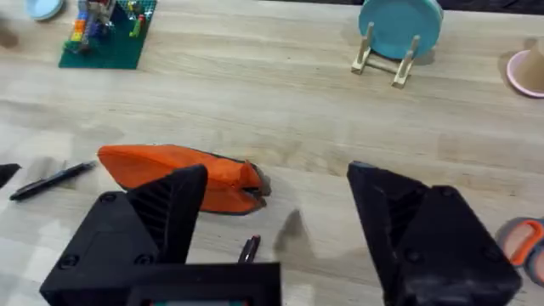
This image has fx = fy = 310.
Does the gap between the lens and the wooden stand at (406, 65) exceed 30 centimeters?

yep

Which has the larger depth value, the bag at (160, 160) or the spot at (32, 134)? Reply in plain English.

The spot at (32, 134), it's more distant.

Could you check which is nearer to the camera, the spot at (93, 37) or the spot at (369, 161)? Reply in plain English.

Looks like the spot at (369, 161).

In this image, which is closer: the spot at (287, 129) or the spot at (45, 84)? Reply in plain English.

Should be the spot at (287, 129).

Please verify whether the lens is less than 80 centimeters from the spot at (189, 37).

yep

